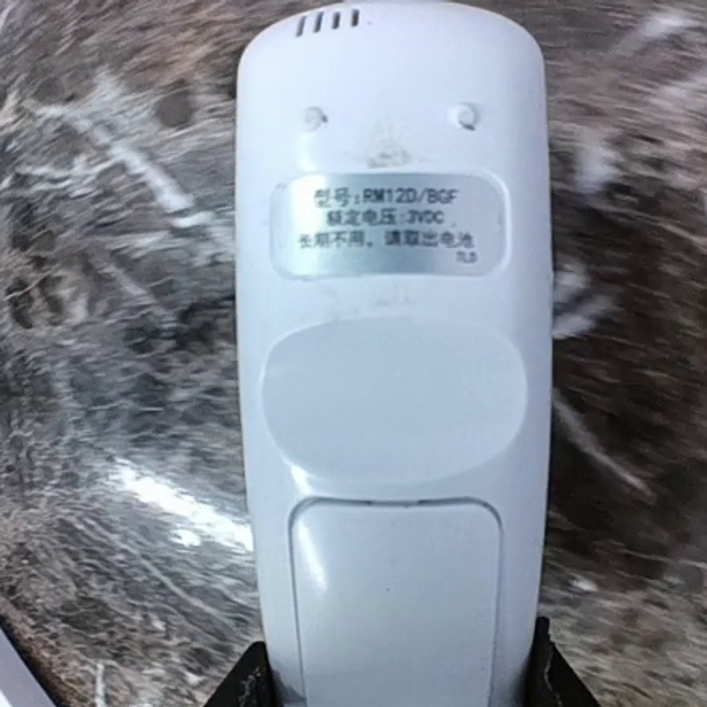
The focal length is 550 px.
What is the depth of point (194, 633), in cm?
15.2
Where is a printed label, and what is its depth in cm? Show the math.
Pixel: (388, 224)
Edges: (273, 226), (505, 223)
Size in the image = sqrt((505 - 273)^2 + (226 - 223)^2) = 232 px
Actual size: about 2.8 cm
Distance from the camera = focal length * actual size / size in the image = 550 * 2.8 / 232 = 6.6 cm
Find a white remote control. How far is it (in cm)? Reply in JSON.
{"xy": [388, 322], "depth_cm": 6.4}
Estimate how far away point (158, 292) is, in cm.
14.1
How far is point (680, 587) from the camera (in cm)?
11.9
